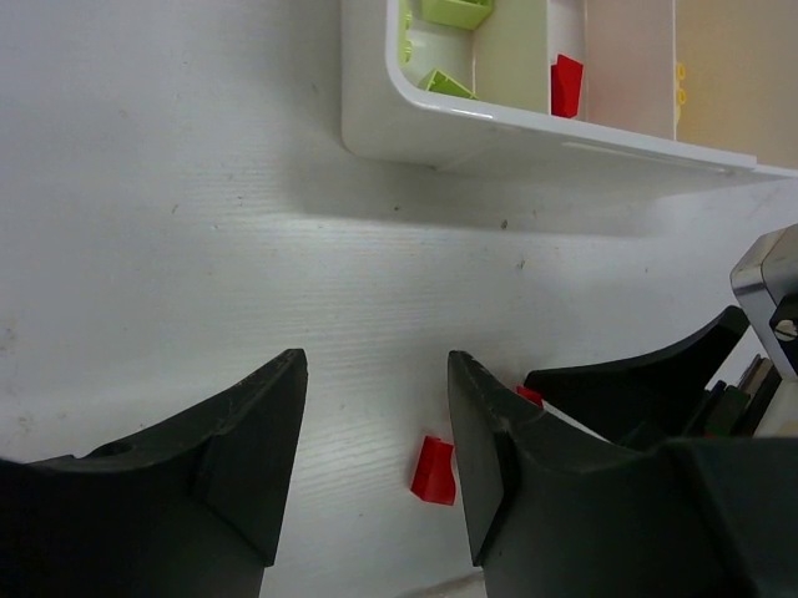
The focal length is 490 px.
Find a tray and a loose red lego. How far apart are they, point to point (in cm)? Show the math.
Tray: at (499, 125), depth ≈ 18.0 cm
Loose red lego: at (434, 470), depth ≈ 25.7 cm
Offset across the image ≈ 15.5 cm
Depth offset = 25.7 − 18.0 = 7.7 cm
Distance = √(offset across the image² + depth offset²) = √(15.5² + 7.7²) = 17.3 cm
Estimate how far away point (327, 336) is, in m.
0.248
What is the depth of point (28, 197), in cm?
19.7
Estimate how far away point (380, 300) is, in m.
0.260
